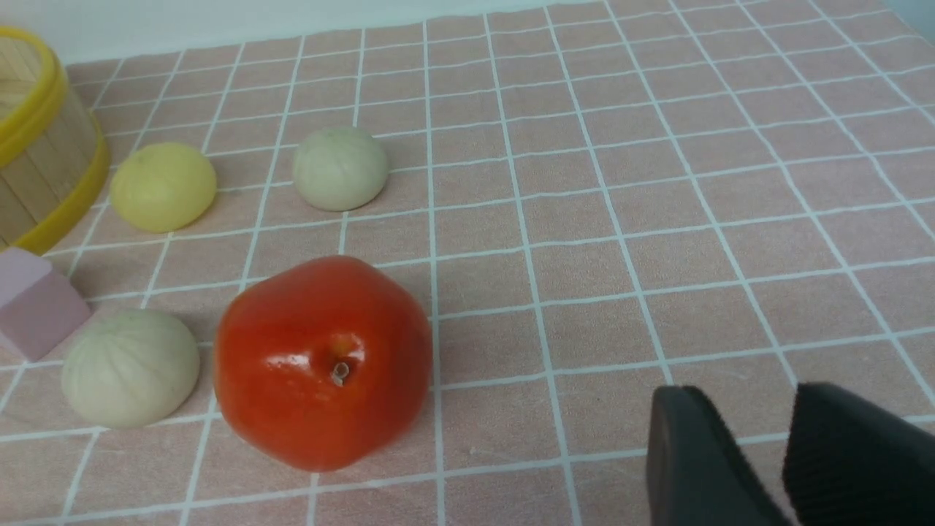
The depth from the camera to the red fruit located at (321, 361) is 21.2 centimeters.
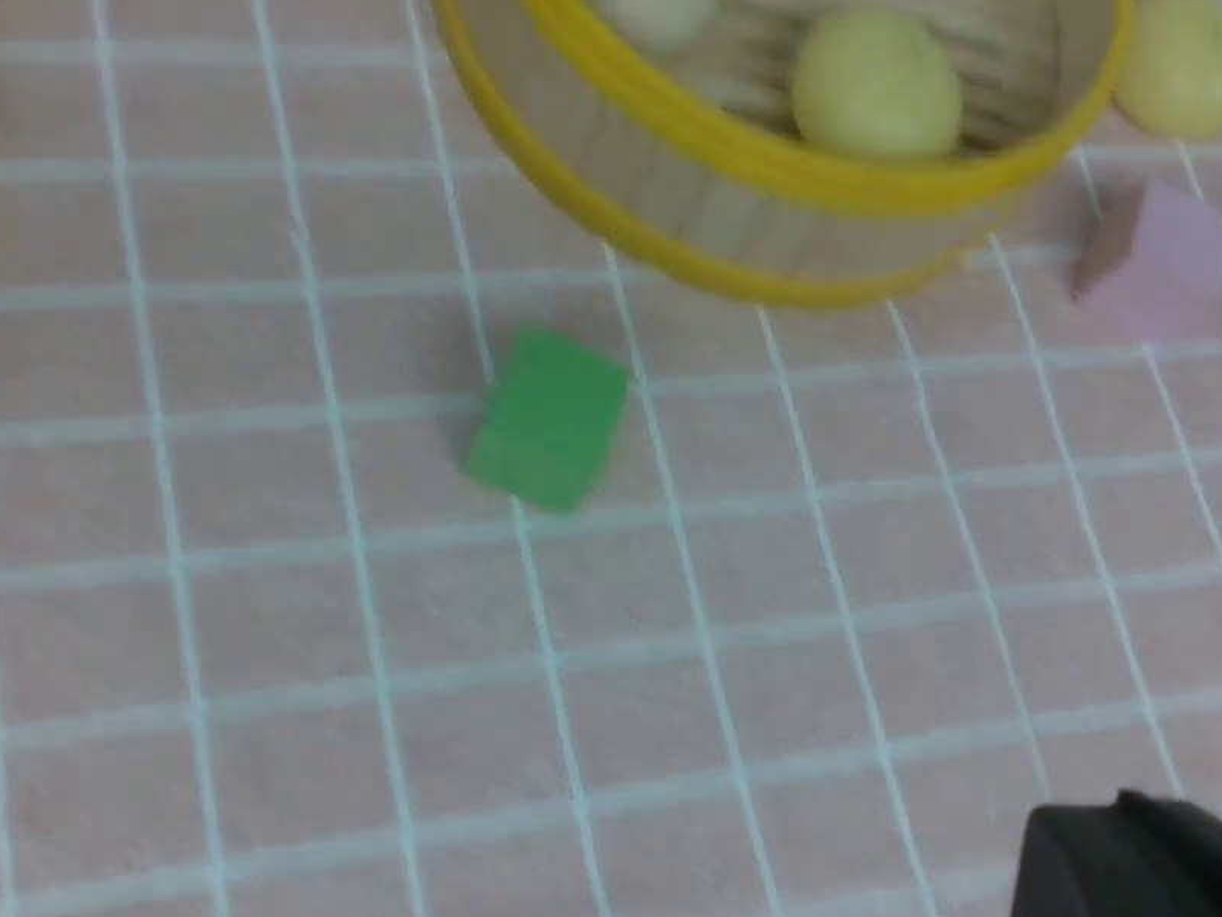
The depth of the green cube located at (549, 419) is 39.2 centimeters.
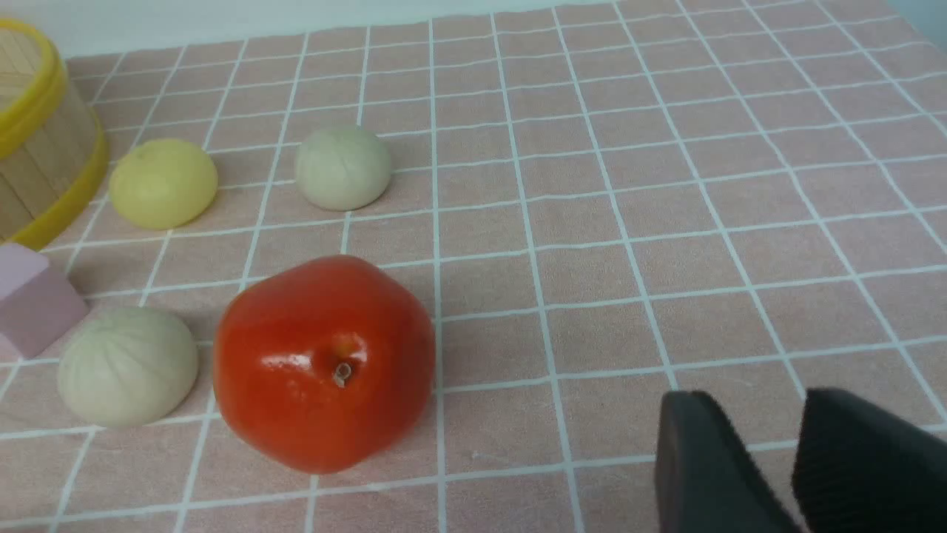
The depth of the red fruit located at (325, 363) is 21.2 centimeters.
